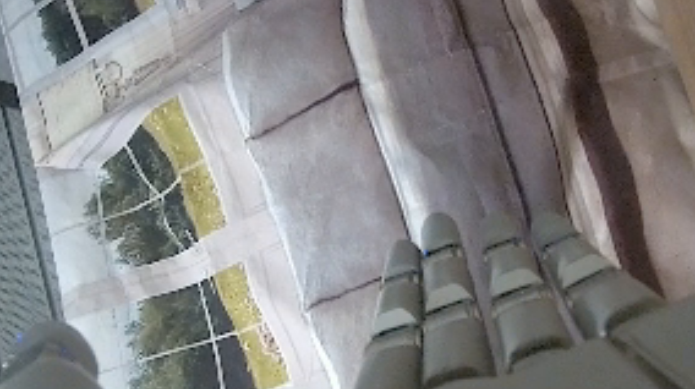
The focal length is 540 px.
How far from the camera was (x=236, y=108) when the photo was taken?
0.641m

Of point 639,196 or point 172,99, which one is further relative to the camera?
point 172,99

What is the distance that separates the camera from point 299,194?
24.23 inches

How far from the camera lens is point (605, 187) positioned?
53.4cm

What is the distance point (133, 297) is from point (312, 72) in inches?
15.17

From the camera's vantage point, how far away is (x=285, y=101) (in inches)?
24.25

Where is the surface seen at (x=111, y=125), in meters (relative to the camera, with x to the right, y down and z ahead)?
(-0.295, -0.075, 0.736)

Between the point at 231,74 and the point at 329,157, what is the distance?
14.7cm

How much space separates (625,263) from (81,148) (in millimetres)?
688

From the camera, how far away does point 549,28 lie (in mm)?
559

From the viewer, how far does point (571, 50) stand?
1.815 feet

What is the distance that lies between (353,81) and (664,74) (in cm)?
32.0

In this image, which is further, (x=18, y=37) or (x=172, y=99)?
(x=18, y=37)

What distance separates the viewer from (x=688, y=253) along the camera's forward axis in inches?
20.29

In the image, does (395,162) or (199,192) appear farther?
(199,192)

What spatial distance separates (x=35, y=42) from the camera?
0.852 m

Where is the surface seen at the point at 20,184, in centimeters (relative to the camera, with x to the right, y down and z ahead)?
(-89.6, -1.4, 161.7)
